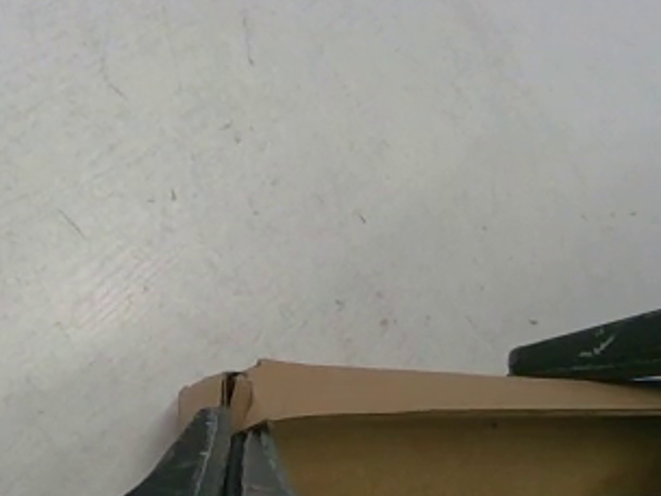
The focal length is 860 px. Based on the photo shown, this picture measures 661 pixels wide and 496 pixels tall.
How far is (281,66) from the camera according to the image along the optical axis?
12.23 inches

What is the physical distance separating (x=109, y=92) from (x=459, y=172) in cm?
13.9

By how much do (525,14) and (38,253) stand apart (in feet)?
0.899

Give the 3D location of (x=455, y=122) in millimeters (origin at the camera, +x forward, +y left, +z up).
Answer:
(350, -49, 48)

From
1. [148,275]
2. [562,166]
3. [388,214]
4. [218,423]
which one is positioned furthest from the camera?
[562,166]

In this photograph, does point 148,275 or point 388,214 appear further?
point 388,214

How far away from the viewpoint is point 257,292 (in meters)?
0.260

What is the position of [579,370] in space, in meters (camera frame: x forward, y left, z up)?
(0.180, -0.051, -0.026)

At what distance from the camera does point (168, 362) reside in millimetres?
233

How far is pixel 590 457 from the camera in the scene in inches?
6.77

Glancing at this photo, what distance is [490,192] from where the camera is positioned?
342 mm

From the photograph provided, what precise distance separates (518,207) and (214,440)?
0.801 feet

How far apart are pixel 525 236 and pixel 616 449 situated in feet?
0.576

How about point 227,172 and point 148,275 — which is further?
point 227,172

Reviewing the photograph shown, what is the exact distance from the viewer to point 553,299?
1.095 feet

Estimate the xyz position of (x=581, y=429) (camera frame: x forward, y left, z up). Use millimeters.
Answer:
(171, -50, -36)

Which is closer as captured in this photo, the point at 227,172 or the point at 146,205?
the point at 146,205

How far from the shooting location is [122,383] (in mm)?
222

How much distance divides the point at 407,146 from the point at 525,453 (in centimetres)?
17.7

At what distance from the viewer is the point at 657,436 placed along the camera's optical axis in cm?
17.6

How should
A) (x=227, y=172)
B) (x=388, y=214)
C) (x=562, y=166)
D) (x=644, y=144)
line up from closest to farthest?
(x=227, y=172)
(x=388, y=214)
(x=562, y=166)
(x=644, y=144)

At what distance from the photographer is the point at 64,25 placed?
26.7 centimetres

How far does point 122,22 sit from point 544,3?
0.750ft
